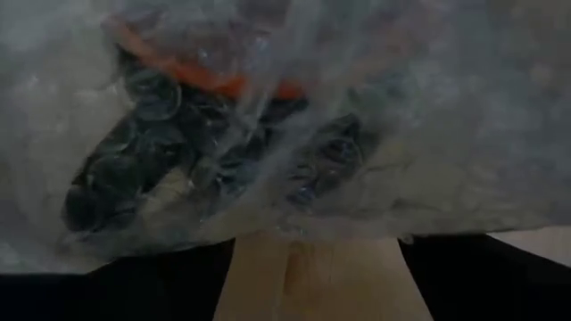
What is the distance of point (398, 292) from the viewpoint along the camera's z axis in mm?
140

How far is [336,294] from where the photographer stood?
13.8 centimetres

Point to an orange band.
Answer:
(196,76)

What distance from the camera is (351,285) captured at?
14.0cm

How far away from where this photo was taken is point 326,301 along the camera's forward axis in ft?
0.450

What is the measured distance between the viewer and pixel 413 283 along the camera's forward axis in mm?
140

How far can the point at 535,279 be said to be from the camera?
0.180 feet

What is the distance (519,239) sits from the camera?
0.498 feet

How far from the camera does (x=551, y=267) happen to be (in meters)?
0.060
